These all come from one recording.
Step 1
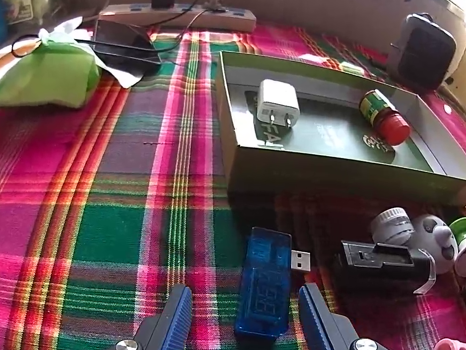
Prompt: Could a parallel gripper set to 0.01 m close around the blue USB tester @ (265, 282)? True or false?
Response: False

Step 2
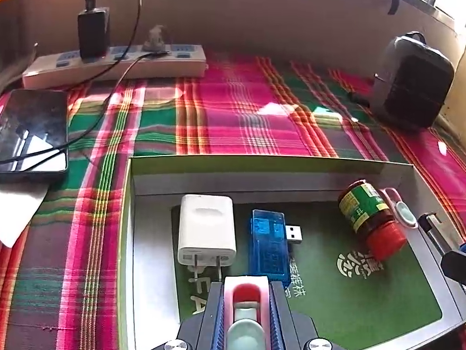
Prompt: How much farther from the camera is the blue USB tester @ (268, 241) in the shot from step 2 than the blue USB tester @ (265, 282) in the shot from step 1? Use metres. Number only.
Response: 0.04

